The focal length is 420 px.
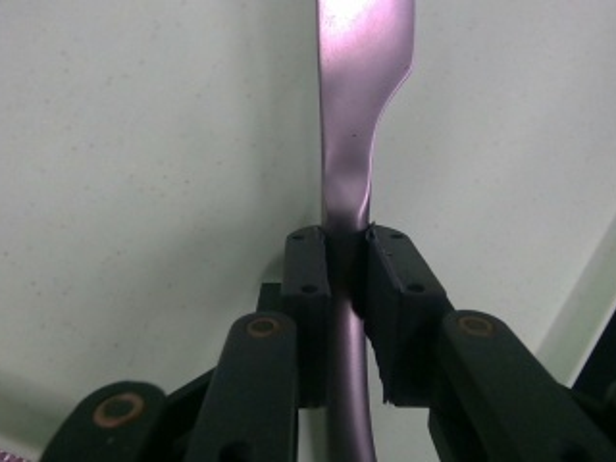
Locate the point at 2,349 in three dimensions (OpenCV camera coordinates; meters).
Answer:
(-0.073, 0.029, 0.100)

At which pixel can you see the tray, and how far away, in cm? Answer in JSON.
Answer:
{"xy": [95, 193], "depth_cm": 10.4}

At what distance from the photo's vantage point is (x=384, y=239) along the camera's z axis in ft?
0.299

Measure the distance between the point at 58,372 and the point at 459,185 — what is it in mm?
130

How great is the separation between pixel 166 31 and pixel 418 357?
0.317 ft

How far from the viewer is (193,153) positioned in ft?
0.365

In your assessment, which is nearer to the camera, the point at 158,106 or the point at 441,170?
the point at 158,106

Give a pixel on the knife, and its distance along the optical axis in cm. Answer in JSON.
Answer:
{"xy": [364, 126], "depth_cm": 8.9}

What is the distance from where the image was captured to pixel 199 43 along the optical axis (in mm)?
108

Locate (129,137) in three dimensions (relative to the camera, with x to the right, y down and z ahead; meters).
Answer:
(-0.045, -0.024, 0.105)

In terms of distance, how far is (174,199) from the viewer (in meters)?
0.111

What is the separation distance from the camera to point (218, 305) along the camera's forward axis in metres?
0.118

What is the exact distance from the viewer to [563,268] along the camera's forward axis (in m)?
0.162

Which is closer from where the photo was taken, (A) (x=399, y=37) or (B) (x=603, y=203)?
(A) (x=399, y=37)

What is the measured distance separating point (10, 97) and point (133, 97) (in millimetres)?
26

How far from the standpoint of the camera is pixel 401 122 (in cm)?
13.2

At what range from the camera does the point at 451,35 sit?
13.5cm

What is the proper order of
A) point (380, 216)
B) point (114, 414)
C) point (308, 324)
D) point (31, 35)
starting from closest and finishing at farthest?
point (114, 414) → point (308, 324) → point (31, 35) → point (380, 216)

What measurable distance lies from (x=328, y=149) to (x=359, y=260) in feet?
0.085
